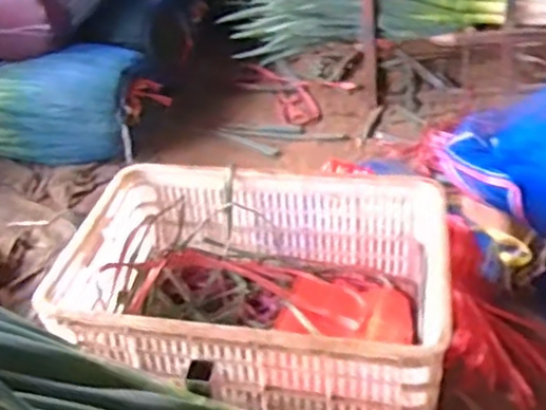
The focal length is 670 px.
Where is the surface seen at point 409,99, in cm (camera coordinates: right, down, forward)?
(35.9, -27.9, 179.2)

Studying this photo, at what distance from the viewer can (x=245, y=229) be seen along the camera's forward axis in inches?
43.69

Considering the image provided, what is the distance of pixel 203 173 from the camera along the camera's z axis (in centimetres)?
108.5

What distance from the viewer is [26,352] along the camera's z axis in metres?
0.568

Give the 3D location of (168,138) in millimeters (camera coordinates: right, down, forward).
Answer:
(-278, -175, 1769)

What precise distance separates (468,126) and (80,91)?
2.830 ft

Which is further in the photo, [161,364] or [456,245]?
[456,245]

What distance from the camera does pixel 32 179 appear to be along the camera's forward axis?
1629mm

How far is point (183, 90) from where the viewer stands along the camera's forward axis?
1916mm

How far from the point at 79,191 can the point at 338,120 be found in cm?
68.6

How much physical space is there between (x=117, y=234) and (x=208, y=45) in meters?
1.074

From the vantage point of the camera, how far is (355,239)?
1096mm

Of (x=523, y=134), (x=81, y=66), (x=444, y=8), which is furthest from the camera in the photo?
(x=444, y=8)

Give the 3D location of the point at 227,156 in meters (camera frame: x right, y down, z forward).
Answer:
(-0.109, -0.115, 1.600)

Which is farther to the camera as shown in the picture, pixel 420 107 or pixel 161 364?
pixel 420 107

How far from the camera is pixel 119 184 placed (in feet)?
3.568

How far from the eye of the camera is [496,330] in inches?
43.28

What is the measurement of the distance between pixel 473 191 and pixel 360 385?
0.472 meters

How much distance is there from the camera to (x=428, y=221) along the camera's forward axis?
1.027m

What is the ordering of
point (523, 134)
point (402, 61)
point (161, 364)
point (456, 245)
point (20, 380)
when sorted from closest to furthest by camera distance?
point (20, 380) → point (161, 364) → point (456, 245) → point (523, 134) → point (402, 61)

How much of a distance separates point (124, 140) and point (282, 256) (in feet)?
2.042

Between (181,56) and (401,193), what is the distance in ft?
3.501

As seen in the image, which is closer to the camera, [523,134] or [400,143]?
[523,134]
